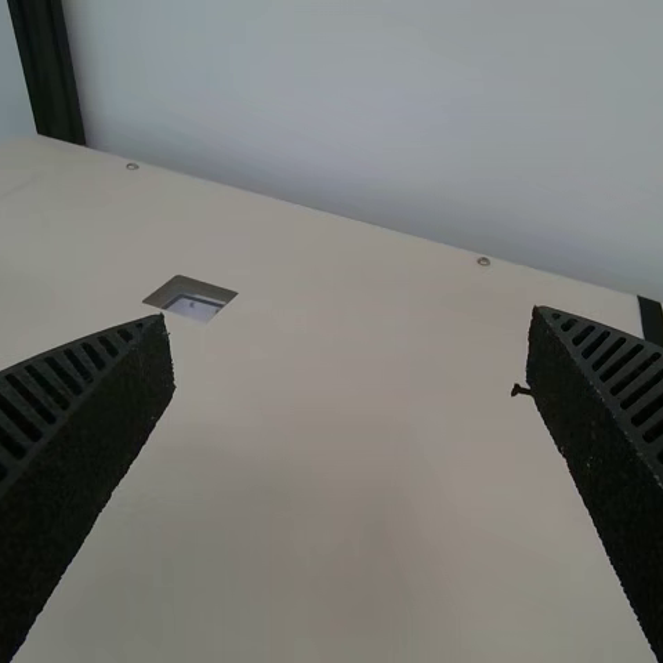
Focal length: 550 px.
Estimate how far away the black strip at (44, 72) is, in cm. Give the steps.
Physical span ~ 5.9 cm
Edge pixels: (25, 76), (73, 67)
Apparent span = sqrt((73 - 25)**2 + (76 - 67)**2) = 49 px
Distance = focal length * physical span / apparent span = 550 * 5.9 / 49 = 66.2 cm
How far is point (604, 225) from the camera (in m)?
0.59
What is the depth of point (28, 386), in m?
0.09
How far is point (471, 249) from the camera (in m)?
0.65
